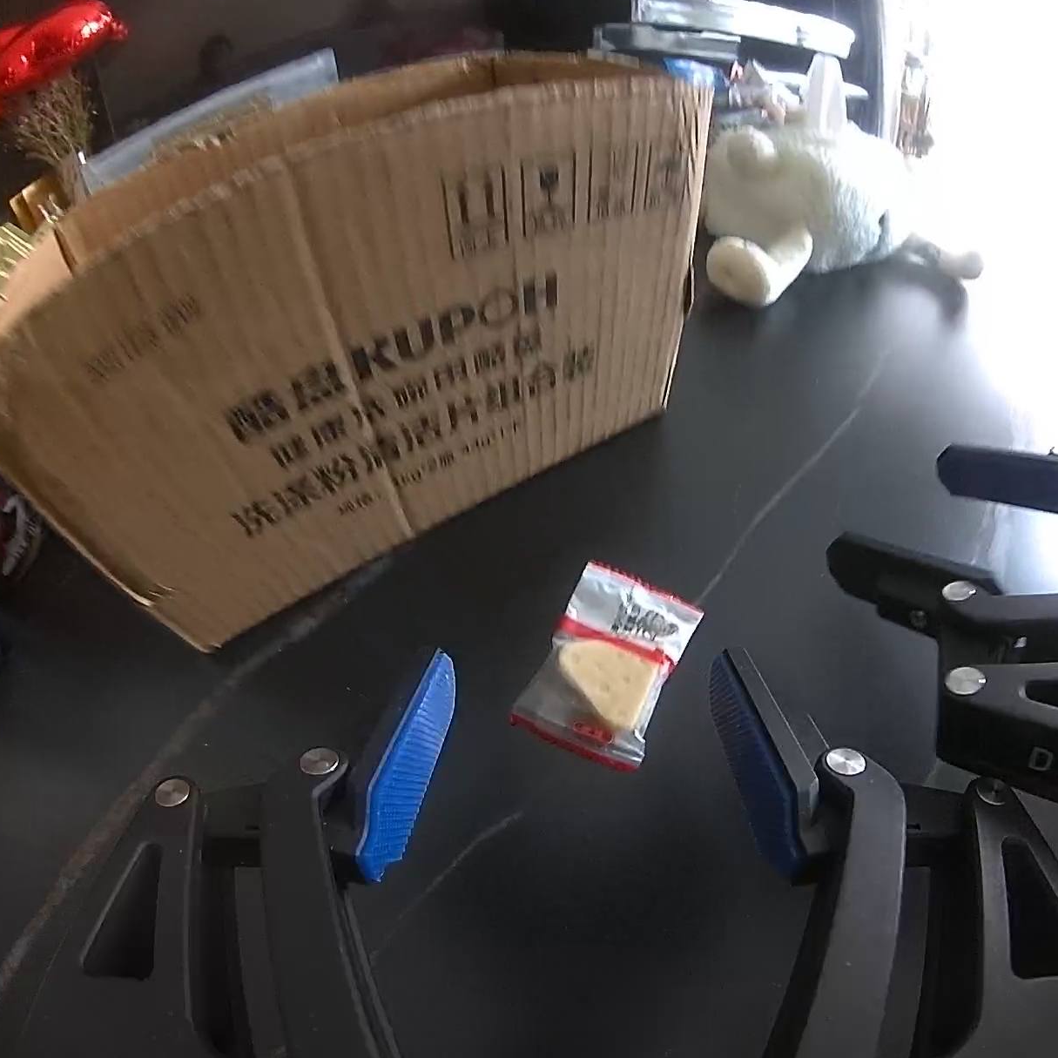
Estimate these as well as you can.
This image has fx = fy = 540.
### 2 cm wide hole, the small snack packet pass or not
No

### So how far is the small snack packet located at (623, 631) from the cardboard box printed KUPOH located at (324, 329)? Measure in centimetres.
12.9

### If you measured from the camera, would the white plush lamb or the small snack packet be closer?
small snack packet

